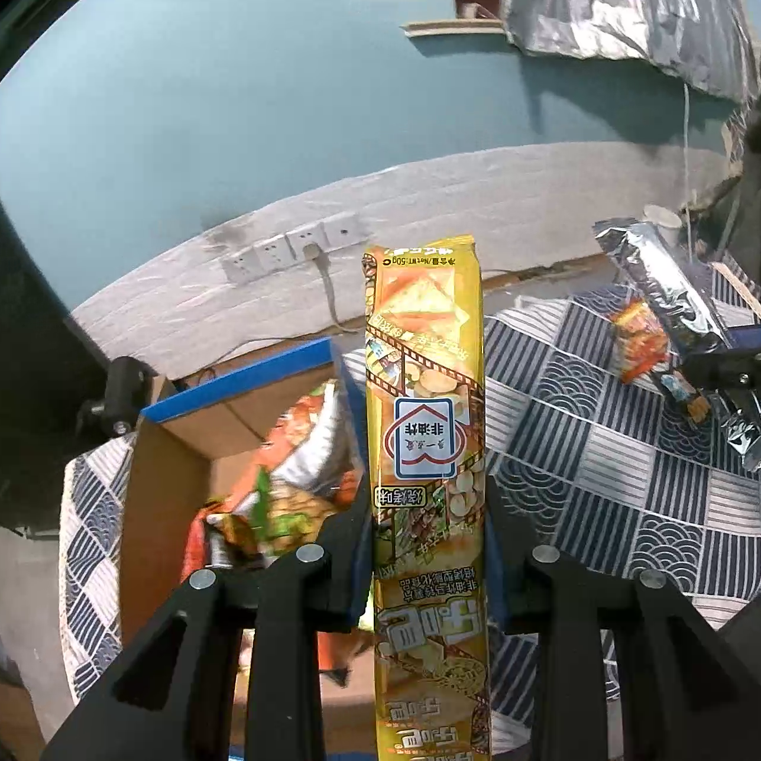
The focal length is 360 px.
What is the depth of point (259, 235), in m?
0.70
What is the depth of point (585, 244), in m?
0.96
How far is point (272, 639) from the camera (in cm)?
5.0
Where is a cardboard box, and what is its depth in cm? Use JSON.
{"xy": [198, 436], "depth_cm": 33.4}
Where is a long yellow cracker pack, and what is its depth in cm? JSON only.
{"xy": [421, 295], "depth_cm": 11.6}
